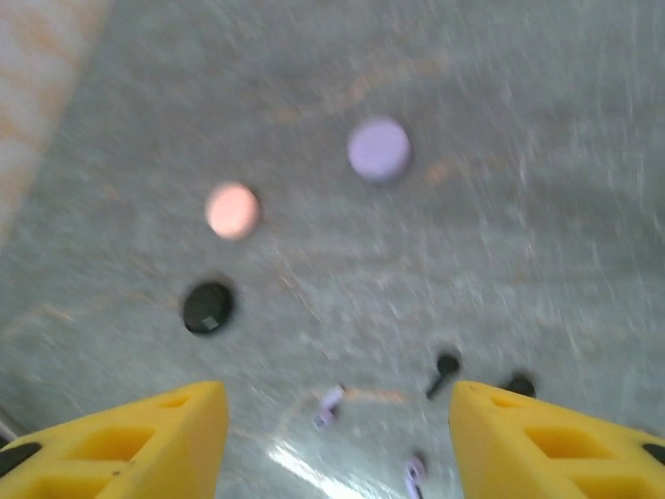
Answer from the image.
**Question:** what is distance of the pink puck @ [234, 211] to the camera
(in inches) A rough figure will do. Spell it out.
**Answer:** Fourteen inches.

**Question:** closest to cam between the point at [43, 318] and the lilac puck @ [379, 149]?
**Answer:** The lilac puck @ [379, 149].

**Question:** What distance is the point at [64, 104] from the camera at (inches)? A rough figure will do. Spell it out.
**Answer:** Twenty-two inches.

